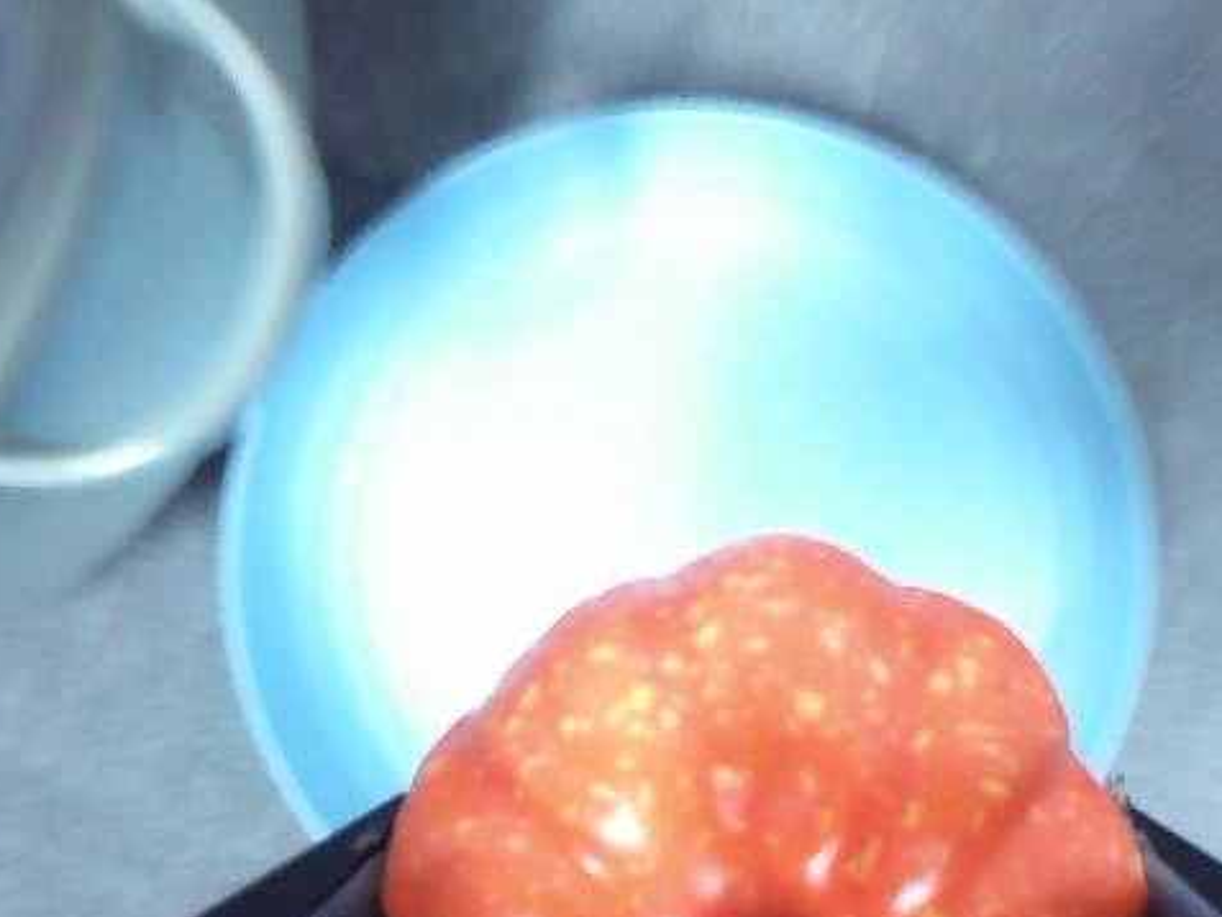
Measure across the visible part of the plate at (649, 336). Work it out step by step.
Actual size ≈ 19.5 cm
Edges: (226, 490), (1130, 416)
Apparent size = sqrt((1130 - 226)^2 + (490 - 416)^2) = 907 px
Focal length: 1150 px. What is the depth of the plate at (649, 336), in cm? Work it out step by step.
Depth = focal length * actual size / apparent size = 1150 * 19.5 / 907 = 24.7 cm
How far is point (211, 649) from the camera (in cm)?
27.3
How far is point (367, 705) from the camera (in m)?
0.268
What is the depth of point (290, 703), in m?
0.257
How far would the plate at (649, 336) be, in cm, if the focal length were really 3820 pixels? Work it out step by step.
Depth = focal length * actual size / apparent size = 3820 * 19.5 / 907 = 82.1 cm
